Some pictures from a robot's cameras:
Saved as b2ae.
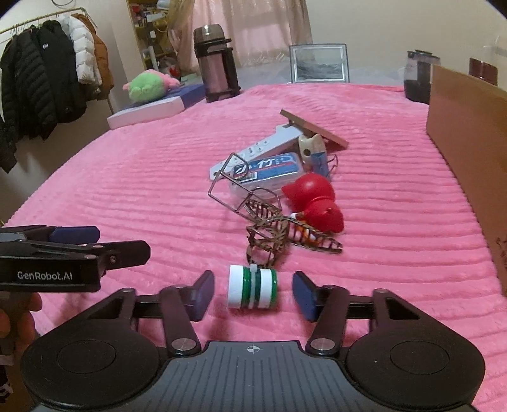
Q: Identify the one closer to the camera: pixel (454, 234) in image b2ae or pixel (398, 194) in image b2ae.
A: pixel (454, 234) in image b2ae
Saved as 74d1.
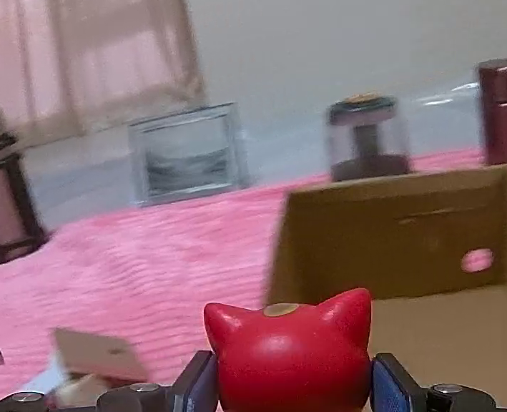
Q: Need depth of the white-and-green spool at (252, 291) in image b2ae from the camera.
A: about 15.2 cm
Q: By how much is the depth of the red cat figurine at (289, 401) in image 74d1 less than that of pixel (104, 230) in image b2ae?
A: 16.5 cm
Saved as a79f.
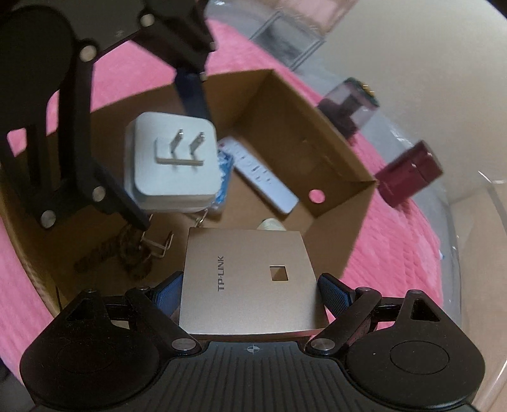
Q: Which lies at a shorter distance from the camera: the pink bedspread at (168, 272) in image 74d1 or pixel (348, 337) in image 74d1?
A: pixel (348, 337) in image 74d1
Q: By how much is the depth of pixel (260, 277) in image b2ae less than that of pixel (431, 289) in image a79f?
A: 32.0 cm
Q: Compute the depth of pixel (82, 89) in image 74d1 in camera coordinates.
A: about 229.7 cm
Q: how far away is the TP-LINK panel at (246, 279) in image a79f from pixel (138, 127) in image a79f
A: about 10.2 cm
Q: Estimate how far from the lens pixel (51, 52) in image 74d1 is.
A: about 225.2 cm
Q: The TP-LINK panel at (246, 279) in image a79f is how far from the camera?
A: about 12.8 cm
